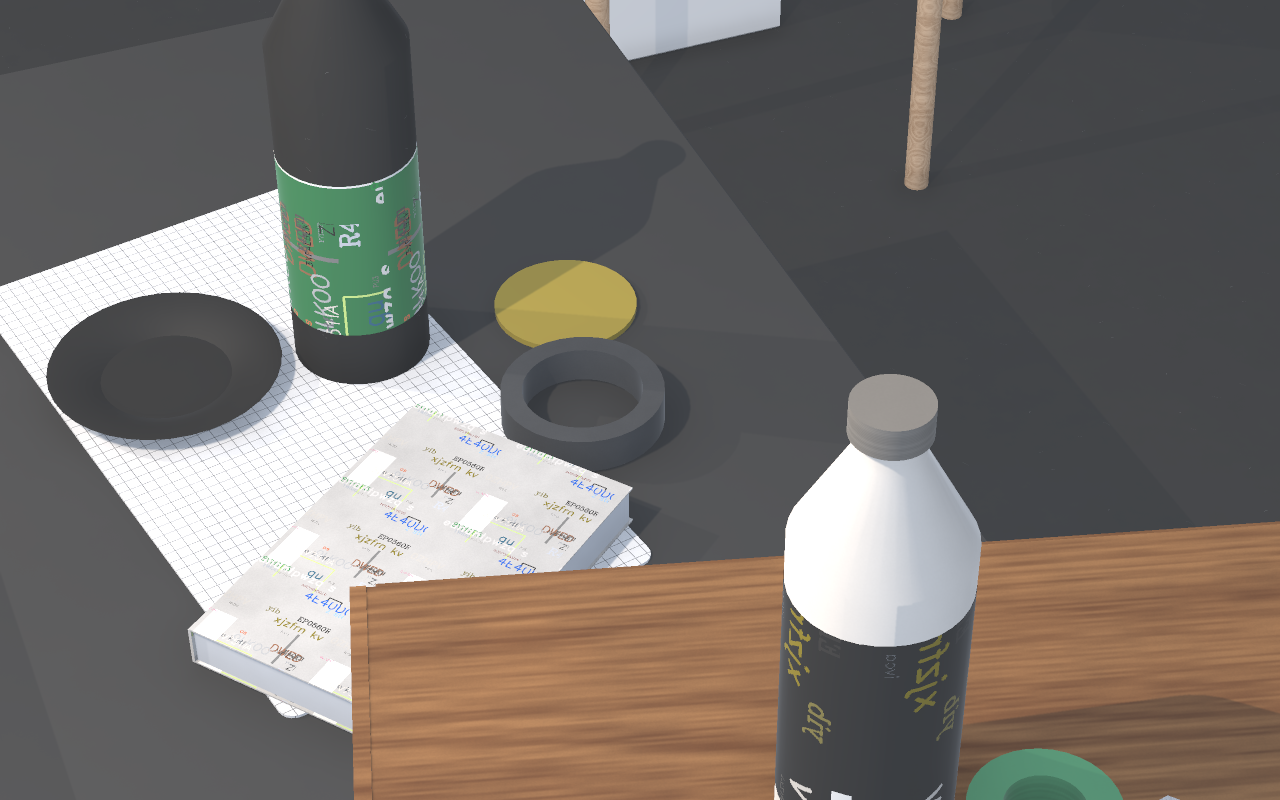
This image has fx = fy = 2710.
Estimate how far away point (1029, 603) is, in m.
1.121
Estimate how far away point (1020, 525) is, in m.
2.729
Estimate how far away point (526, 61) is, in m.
2.032
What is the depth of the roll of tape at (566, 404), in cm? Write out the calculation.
Real size ≈ 10.1 cm
Edge pixels: (501, 404), (664, 404)
Size in the image = 664 − 501 = 163 px
Depth = focal length × real size / size in the image = 2710 × 10.1 / 163 = 167.9 cm
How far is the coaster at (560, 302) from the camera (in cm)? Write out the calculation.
Real size ≈ 9.4 cm
Edge pixels: (494, 309), (634, 295)
Size in the image = √((634 − 494)² + (309 − 295)²) = 141 px
Depth = focal length × real size / size in the image = 2710 × 9.4 / 141 = 180.7 cm
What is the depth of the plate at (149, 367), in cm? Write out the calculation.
Real size ≈ 14.9 cm
Edge pixels: (47, 385), (280, 346)
Size in the image = √((280 − 47)² + (385 − 346)²) = 236 px
Depth = focal length × real size / size in the image = 2710 × 14.9 / 236 = 171.1 cm
